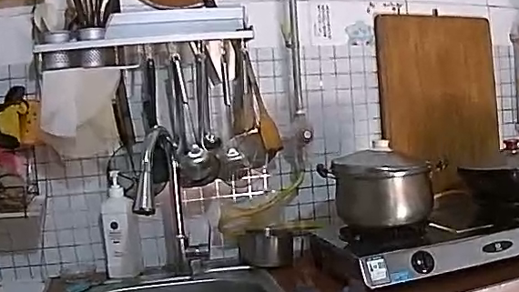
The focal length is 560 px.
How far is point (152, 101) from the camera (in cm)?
142.2
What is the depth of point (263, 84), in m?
1.59
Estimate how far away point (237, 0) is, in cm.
155.9
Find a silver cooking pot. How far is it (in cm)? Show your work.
Position in the image: (383, 189)
Edges: (335, 207), (433, 168)
Span in the image = sqrt((433 - 335)**2 + (207 - 168)**2) = 105 px
Real span ~ 25.5 cm
Depth = focal length * real span / span in the image = 560 * 25.5 / 105 = 136.0 cm
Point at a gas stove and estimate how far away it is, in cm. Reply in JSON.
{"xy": [464, 235], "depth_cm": 131.9}
